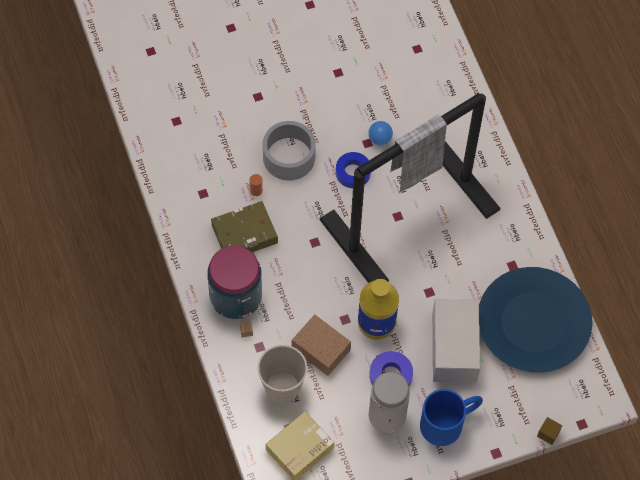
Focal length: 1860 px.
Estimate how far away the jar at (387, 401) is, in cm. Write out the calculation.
Actual span ≈ 6.0 cm
Endpoints: (370, 399), (407, 404)
Span in the image = √((407 − 370)² + (404 − 399)²) = 37 px
Distance = focal length × actual span ÷ span in the image = 1860 × 6.0 ÷ 37 = 301.6 cm
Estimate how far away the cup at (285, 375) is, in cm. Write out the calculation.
Actual span ≈ 8.7 cm
Endpoints: (272, 347), (295, 396)
Span in the image = √((295 − 272)² + (396 − 347)²) = 54 px
Distance = focal length × actual span ÷ span in the image = 1860 × 8.7 ÷ 54 = 299.7 cm
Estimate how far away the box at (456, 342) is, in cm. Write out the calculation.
Actual span ≈ 13.4 cm
Endpoints: (456, 299), (456, 381)
Span in the image = 381 − 299 = 82 px
Distance = focal length × actual span ÷ span in the image = 1860 × 13.4 ÷ 82 = 304.0 cm
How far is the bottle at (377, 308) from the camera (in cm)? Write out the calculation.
Actual span ≈ 6.1 cm
Endpoints: (359, 307), (397, 311)
Span in the image = √((397 − 359)² + (311 − 307)²) = 38 px
Distance = focal length × actual span ÷ span in the image = 1860 × 6.1 ÷ 38 = 298.6 cm
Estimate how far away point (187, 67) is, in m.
3.309
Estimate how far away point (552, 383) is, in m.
3.061
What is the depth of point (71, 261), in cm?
409.2
